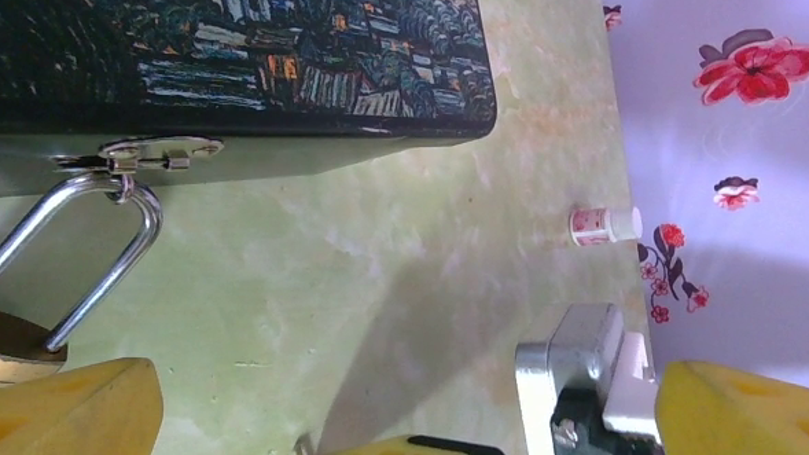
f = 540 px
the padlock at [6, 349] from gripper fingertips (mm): 91
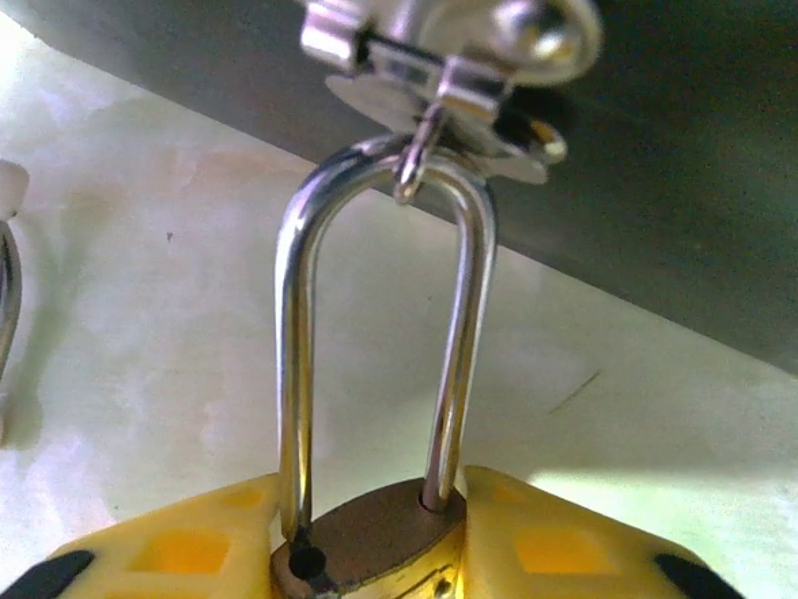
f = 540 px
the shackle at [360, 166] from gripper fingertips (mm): 59
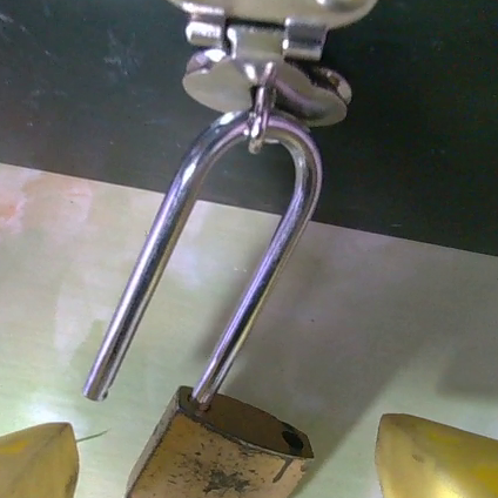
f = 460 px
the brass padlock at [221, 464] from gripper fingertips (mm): 6
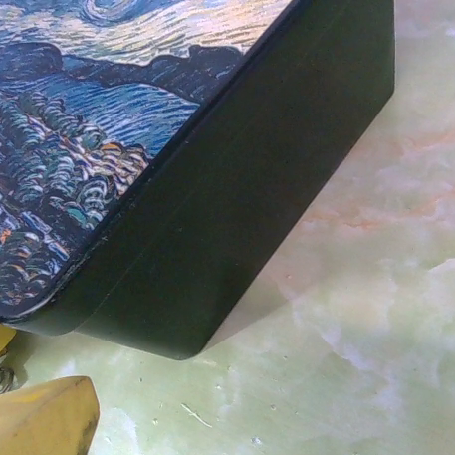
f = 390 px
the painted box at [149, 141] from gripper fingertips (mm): 73
